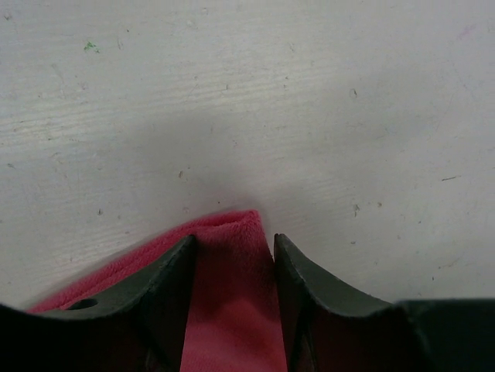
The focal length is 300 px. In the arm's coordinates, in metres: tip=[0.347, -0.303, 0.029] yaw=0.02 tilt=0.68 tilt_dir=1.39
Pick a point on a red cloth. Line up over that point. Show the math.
Red cloth: at (234, 329)
Spot straight below the gripper: (235, 236)
Gap right in the image ≈ 0.000 m
Gap up in the image ≈ -0.055 m
Image right, in the arm's axes = (cos(yaw), sin(yaw)) = (cos(0.02), sin(0.02)) = (1.000, 0.020)
Image up, in the arm's axes = (-sin(yaw), cos(yaw)) = (-0.020, 1.000)
Move = gap right * image right + gap up * image up = 0.000 * (1.000, 0.020) + (-0.055) * (-0.020, 1.000) = (0.001, -0.055) m
Goal = tip + move = (0.347, -0.303) + (0.001, -0.055) = (0.348, -0.358) m
Length of the move = sqrt(0.001^2 + (-0.055)^2) = 0.055 m
Lined up to begin with (within 0.02 m)? 0.055 >= 0.02, so no
